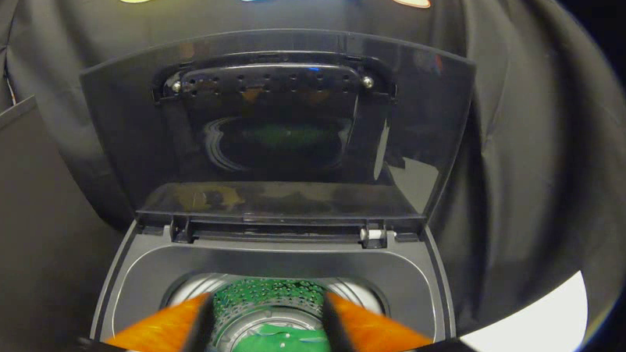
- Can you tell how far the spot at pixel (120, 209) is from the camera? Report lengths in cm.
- About 83.8 cm.
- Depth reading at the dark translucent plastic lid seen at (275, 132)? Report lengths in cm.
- About 21.4 cm.
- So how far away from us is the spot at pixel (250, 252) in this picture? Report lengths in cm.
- About 24.1 cm.
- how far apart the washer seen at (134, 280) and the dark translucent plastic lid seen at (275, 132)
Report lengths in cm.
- About 25.2 cm.
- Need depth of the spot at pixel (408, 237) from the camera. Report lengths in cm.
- About 28.5 cm.
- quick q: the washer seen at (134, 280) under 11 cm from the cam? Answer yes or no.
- No.
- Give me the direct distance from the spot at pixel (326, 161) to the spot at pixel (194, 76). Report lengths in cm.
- About 14.4 cm.
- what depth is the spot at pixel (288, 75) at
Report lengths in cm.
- About 17.3 cm.
